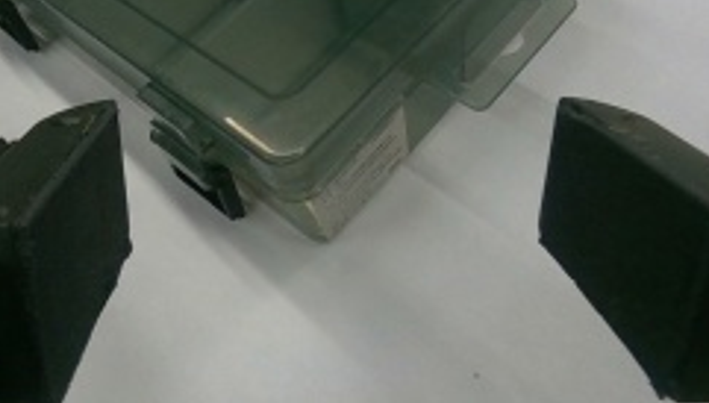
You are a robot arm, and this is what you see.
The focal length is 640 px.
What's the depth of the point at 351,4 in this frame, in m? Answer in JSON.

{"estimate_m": 0.168}

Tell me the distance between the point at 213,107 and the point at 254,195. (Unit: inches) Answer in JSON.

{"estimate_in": 1.6}

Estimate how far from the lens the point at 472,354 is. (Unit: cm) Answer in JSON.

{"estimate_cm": 16.0}

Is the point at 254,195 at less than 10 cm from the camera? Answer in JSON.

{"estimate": false}

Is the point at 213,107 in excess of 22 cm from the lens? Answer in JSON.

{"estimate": false}

